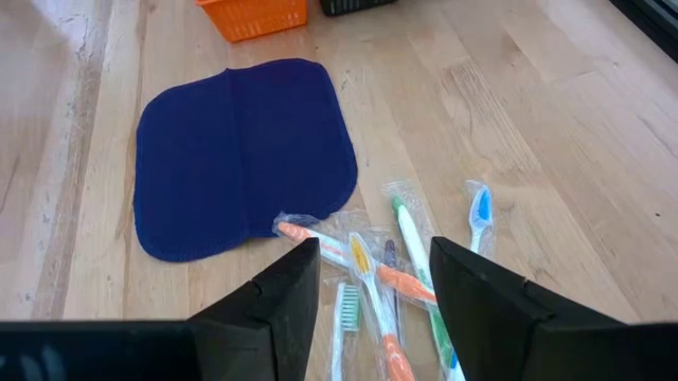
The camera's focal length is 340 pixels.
- Let me know whether the dark blue mat seen at x=238, y=153 exceeds 40 centimeters in width. Yes or no?
- No.
- What's the distance from my viewpoint to the dark blue mat seen at x=238, y=153? Tell me briefly.
- In camera coordinates, the dark blue mat seen at x=238, y=153 has a depth of 29.6 centimeters.
